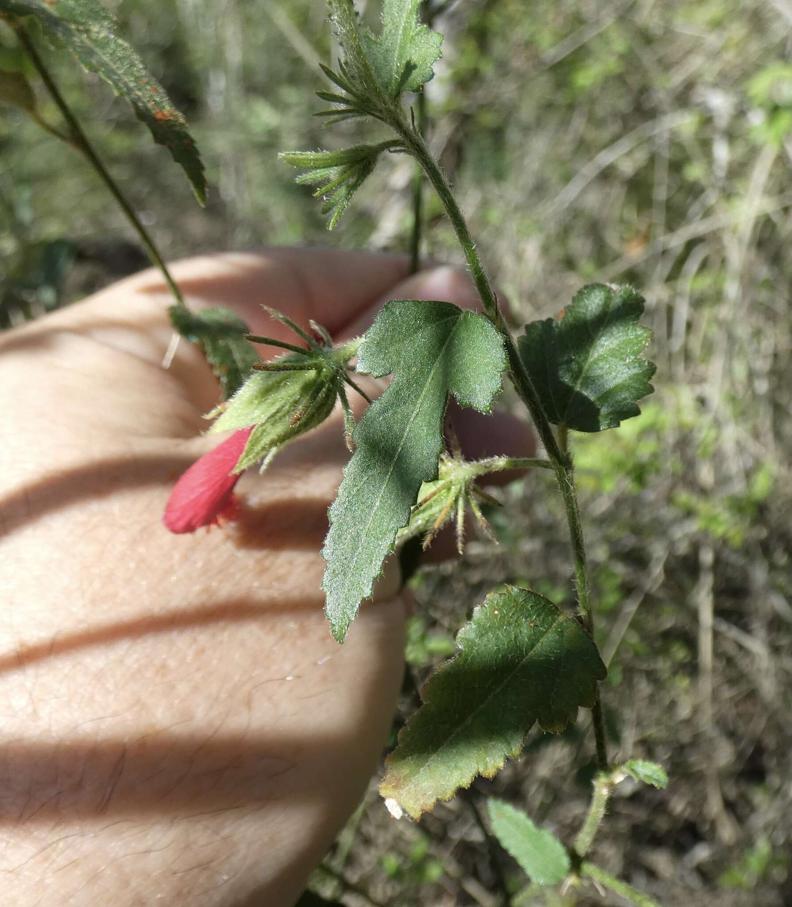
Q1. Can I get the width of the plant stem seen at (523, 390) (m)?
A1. 0.002 m.

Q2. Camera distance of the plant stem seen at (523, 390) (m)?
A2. 0.140 m.

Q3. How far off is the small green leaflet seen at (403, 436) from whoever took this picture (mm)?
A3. 133 mm.

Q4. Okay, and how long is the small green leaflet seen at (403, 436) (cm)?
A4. 4.3 cm.

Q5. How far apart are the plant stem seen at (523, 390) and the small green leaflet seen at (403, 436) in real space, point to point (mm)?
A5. 18 mm.

